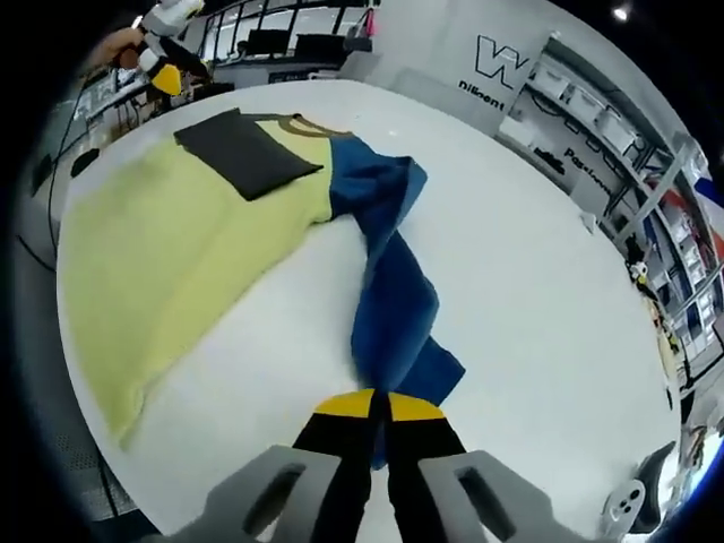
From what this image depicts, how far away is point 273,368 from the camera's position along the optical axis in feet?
0.398

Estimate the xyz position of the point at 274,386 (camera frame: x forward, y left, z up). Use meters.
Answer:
(0.116, 0.056, -0.057)

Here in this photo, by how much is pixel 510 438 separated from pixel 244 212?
0.918 feet

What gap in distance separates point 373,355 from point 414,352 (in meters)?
0.023

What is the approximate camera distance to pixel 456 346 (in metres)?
0.161

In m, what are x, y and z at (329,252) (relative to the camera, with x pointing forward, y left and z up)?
(0.179, 0.035, 0.024)

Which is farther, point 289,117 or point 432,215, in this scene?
point 289,117

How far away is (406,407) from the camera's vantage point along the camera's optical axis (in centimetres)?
8.8

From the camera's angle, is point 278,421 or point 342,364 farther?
point 342,364

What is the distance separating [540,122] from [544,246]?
7.914 feet

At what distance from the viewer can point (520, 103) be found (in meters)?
1.519

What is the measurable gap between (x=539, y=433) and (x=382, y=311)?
16.7cm

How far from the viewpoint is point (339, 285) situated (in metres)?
0.165

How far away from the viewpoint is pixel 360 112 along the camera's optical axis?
43.4cm

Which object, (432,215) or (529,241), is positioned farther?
(529,241)

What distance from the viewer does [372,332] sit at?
0.142m

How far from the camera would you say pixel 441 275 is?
0.198 metres

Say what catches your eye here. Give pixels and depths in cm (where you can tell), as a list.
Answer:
- blue sleeve (390,294): 15.3 cm
- black sleeve (243,153): 22.6 cm
- logo wall (498,62)
- table (533,294): 22.3 cm
